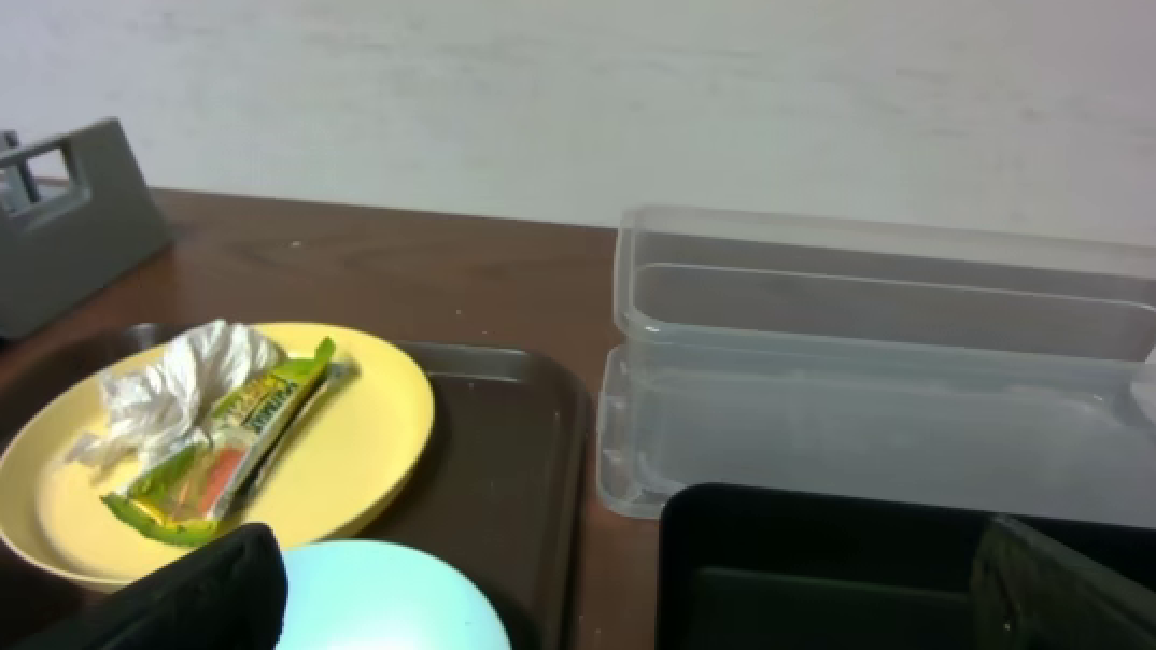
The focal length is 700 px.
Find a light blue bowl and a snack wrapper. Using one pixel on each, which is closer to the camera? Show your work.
Light blue bowl: pixel (377, 592), depth ≈ 24.3 cm
Snack wrapper: pixel (173, 502), depth ≈ 29.9 cm
Depths: 24.3 < 29.9
Closer to the camera: light blue bowl
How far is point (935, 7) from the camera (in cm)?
51.2
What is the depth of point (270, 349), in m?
0.38
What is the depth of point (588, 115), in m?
0.57
